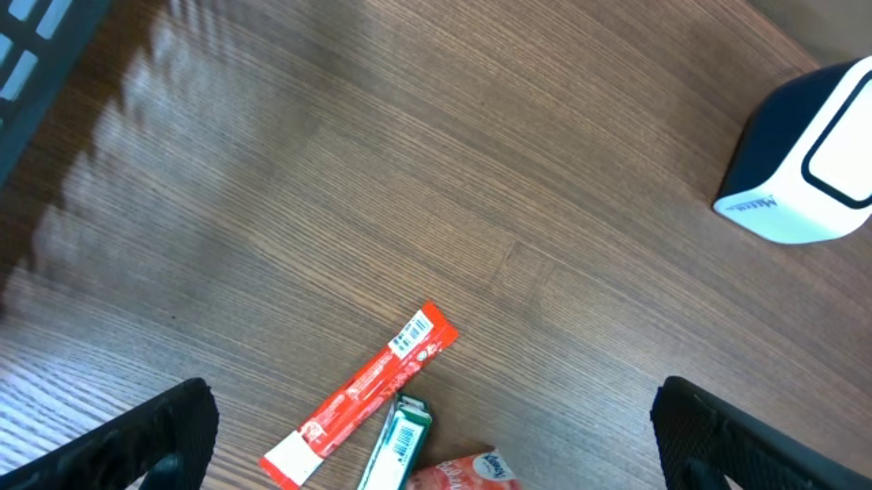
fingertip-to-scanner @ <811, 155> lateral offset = Right by 26.2 centimeters
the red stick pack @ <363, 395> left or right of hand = Left
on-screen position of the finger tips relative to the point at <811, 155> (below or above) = Below
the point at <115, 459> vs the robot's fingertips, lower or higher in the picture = Lower
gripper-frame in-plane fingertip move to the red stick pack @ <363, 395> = Left by 5.0 centimeters / down by 15.3 centimeters
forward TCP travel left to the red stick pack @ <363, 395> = 15.6 centimeters
